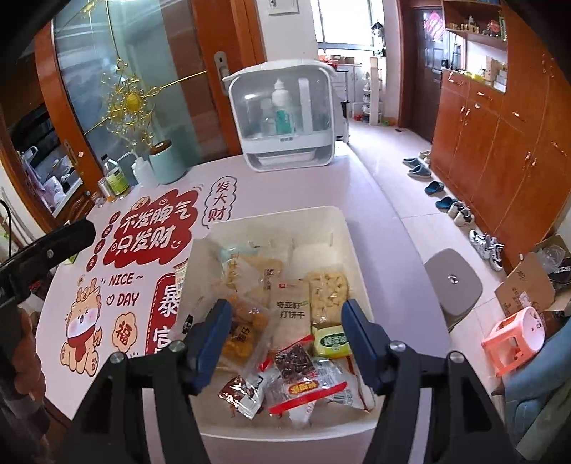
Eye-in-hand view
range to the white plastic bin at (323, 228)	366 mm
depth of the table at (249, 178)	581 mm
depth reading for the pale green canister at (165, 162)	594 mm
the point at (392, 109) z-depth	2374 mm
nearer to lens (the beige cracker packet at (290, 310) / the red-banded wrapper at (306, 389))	the red-banded wrapper
